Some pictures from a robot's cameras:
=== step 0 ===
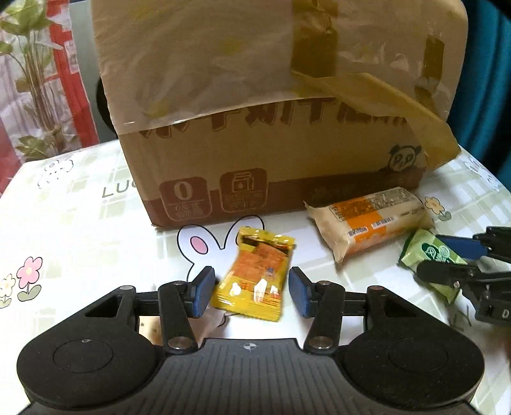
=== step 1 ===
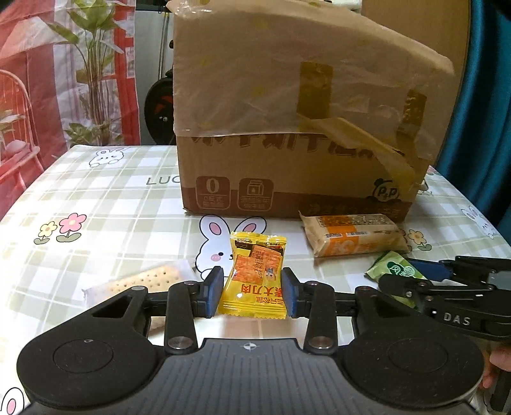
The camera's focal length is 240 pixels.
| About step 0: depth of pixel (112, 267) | 17.8cm |
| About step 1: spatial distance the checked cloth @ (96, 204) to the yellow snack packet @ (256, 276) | 26.3cm |
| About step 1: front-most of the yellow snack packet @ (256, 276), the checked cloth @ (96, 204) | the yellow snack packet |
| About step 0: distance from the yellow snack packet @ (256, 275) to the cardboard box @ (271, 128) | 10.2cm |
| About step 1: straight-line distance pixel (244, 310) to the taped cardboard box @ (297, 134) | 16.6cm |
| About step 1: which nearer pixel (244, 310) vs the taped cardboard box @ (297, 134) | pixel (244, 310) |
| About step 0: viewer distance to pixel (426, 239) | 17.6cm |
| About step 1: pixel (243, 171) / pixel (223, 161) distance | 2.4cm |
